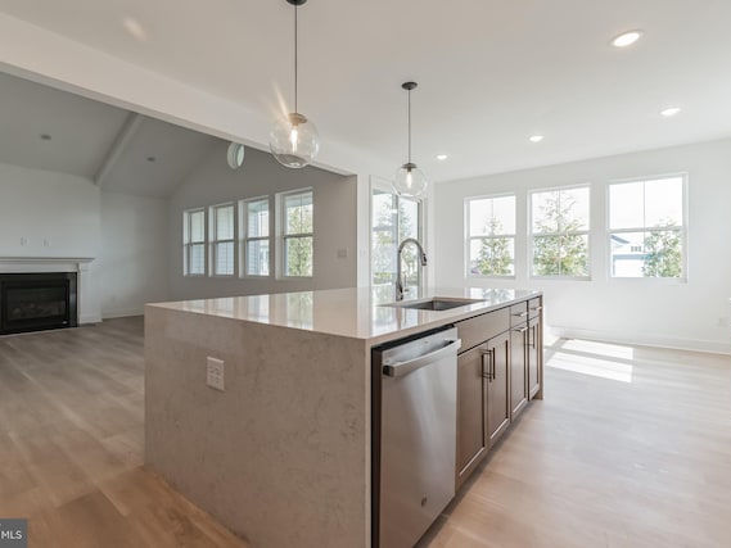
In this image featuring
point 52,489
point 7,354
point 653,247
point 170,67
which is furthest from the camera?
point 653,247

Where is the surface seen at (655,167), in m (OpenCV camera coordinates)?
(3.81, -1.40, 5.12)

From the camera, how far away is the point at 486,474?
1.95 m

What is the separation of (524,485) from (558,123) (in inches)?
149

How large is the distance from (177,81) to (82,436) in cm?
286

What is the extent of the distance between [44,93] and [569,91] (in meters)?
6.22

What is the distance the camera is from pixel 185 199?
26.3 feet

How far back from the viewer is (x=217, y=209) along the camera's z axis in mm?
7523

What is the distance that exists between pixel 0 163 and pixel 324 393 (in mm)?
7665

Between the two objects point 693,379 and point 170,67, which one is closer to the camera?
point 170,67

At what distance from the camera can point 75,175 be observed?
259 inches

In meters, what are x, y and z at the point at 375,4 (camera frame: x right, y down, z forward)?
(0.06, -1.64, 2.29)

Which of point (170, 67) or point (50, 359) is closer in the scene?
point (170, 67)

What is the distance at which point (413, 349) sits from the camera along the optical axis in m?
1.27

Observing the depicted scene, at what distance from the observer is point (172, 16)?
2362 mm

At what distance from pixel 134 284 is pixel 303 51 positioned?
7.01m

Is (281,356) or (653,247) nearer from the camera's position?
(281,356)

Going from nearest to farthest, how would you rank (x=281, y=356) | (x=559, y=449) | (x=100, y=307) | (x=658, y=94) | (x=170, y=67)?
1. (x=281, y=356)
2. (x=559, y=449)
3. (x=170, y=67)
4. (x=658, y=94)
5. (x=100, y=307)

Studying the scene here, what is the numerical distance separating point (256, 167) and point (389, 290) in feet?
15.6

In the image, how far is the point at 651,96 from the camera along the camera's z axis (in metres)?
3.57

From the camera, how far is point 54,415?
100 inches

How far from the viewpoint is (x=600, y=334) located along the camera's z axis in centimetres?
549

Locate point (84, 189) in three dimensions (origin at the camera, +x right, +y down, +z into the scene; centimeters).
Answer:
(-520, -156, 670)
